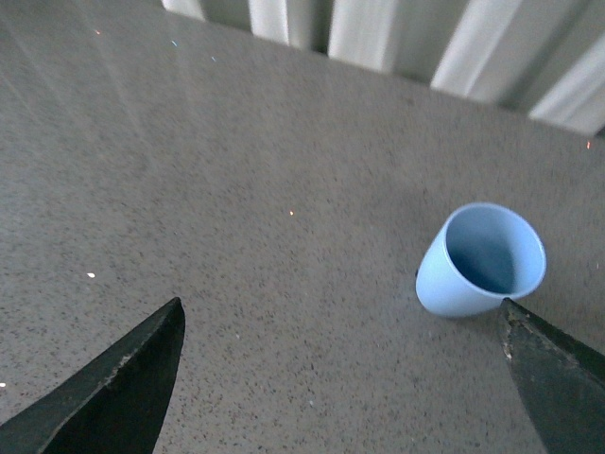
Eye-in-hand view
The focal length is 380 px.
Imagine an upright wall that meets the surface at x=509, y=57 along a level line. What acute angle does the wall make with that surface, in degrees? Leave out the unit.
5
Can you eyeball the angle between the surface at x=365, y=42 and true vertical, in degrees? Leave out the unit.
7
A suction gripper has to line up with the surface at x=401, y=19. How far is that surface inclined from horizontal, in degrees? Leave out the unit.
87
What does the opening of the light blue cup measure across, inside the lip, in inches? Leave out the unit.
2.9
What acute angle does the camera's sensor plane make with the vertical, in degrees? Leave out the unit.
60
